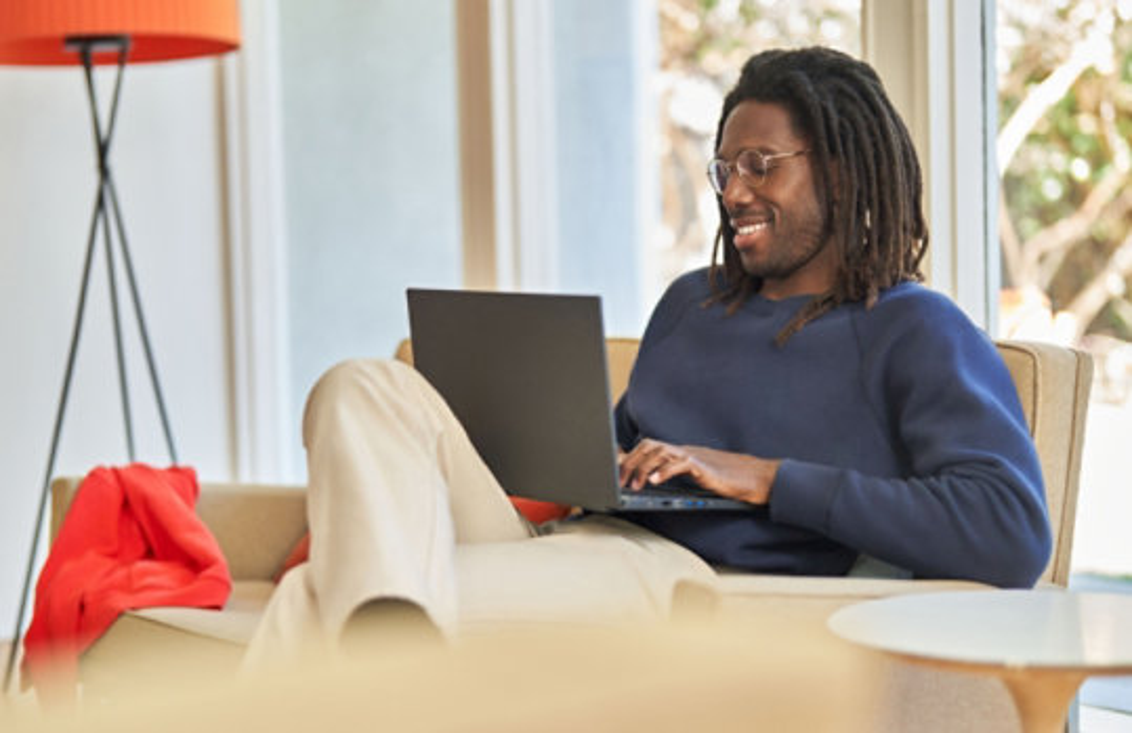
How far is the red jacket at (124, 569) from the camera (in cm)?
551.2
